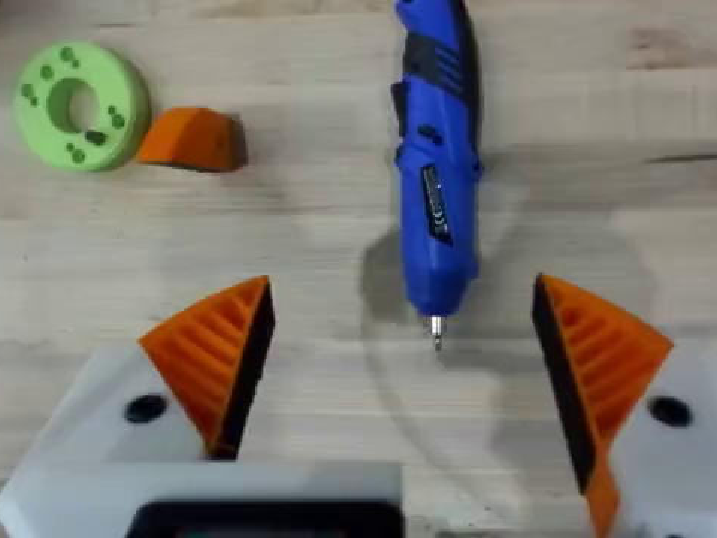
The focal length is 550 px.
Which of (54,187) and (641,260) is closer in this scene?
(641,260)

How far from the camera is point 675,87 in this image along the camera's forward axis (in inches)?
13.28

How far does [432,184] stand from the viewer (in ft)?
1.079

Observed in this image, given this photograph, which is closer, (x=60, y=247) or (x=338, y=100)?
(x=338, y=100)

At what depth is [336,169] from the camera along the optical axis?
0.381m

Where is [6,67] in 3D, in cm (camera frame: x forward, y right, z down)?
(41.5, -25.7, -14.7)

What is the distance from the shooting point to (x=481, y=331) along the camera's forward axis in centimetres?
37.5

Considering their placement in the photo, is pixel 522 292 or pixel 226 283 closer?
pixel 522 292

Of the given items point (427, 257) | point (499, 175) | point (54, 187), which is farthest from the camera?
point (54, 187)

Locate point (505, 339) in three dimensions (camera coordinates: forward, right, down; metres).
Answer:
(0.373, 0.102, 0.049)

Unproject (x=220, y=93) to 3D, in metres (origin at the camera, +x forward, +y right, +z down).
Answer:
(0.390, -0.097, -0.124)

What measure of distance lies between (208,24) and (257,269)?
175mm

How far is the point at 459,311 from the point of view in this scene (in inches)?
14.83

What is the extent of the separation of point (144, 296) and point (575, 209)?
1.032 feet

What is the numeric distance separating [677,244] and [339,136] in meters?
0.237

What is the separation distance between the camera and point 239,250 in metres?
0.399

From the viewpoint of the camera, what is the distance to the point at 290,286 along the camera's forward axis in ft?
1.298

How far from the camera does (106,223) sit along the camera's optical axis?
16.31 inches

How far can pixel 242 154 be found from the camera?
391mm

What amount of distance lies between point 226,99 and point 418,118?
0.144m

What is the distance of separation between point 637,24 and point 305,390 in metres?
0.334

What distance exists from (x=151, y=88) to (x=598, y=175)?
1.036ft

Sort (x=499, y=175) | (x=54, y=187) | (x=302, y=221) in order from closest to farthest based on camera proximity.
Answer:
(x=499, y=175) < (x=302, y=221) < (x=54, y=187)
